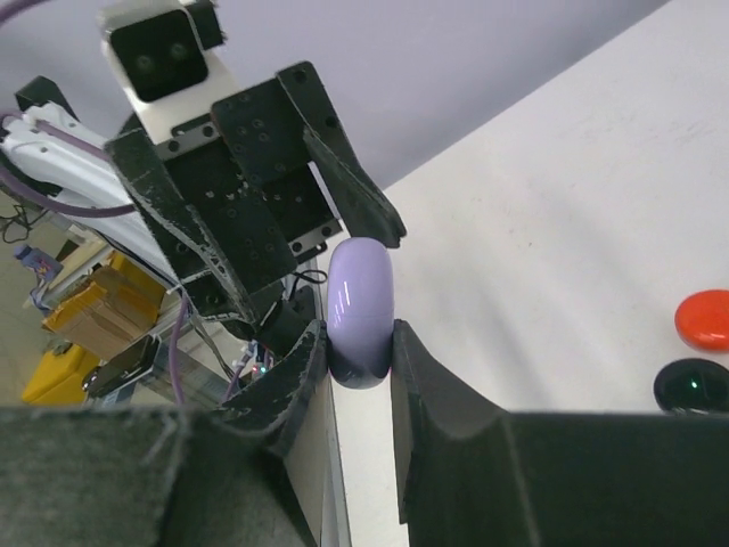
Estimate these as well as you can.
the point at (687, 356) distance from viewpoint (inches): 12.8
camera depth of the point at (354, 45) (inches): 27.0
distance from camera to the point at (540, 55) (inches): 29.1
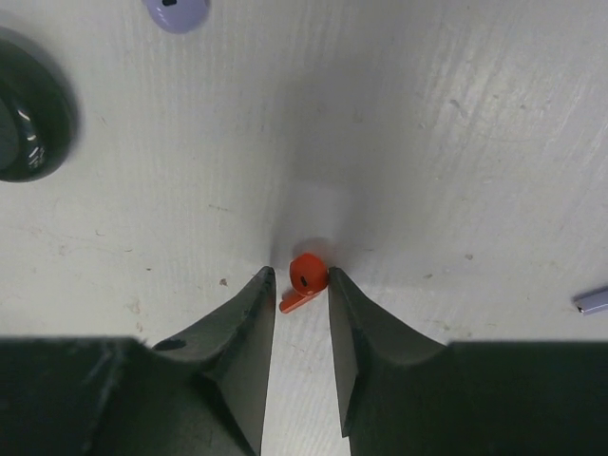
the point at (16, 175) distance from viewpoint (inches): 5.2
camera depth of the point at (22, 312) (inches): 7.8
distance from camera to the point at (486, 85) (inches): 4.3
